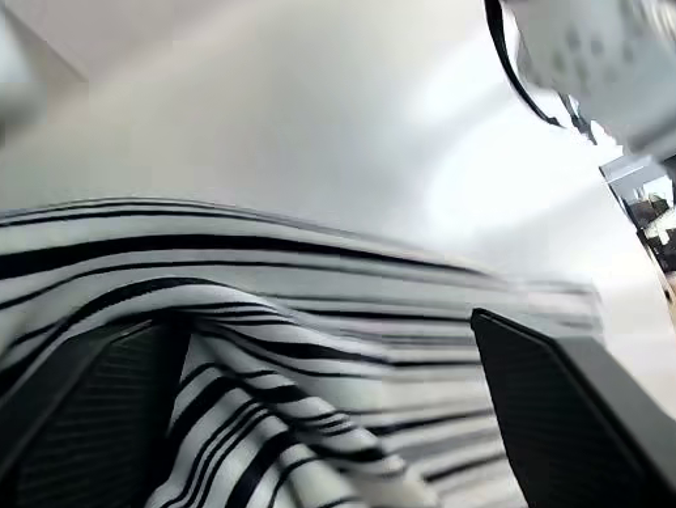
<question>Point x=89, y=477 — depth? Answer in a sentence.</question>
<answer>The camera is separated from point x=89, y=477 by 6.0 cm.</answer>
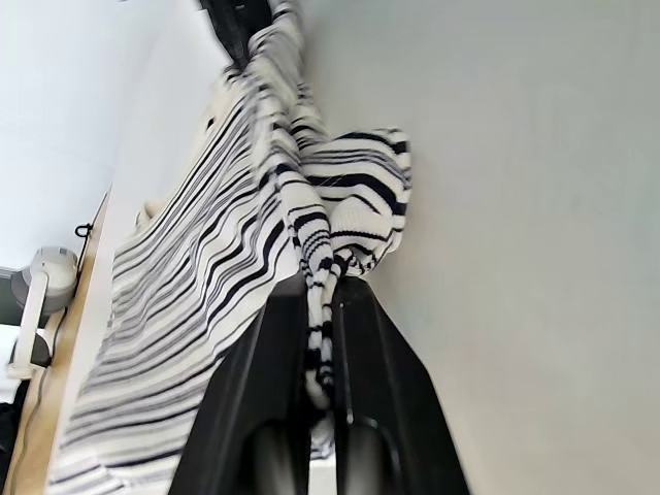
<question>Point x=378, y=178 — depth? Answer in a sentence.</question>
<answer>The camera is separated from point x=378, y=178 by 11.9 cm.</answer>
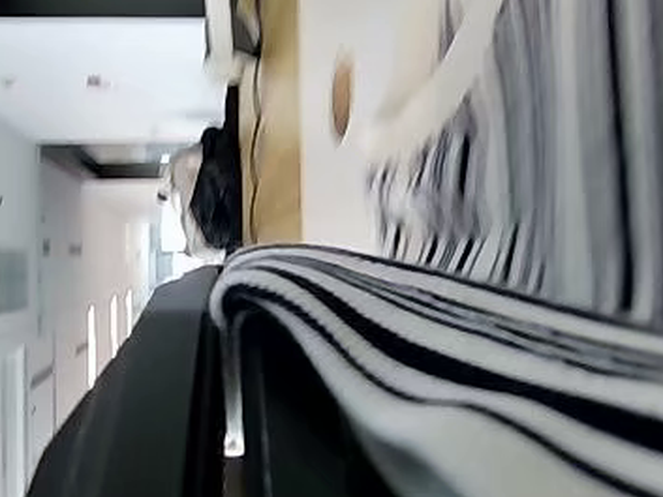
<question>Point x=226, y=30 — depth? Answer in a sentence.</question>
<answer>The camera is separated from point x=226, y=30 by 64.7 cm.</answer>
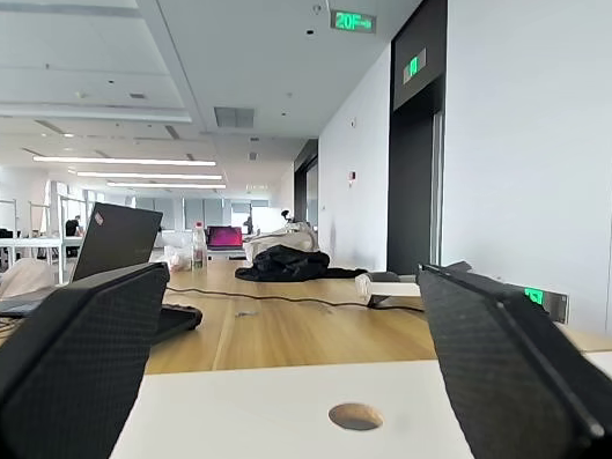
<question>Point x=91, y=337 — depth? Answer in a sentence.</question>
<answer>The camera is separated from point x=91, y=337 by 6.3 cm.</answer>
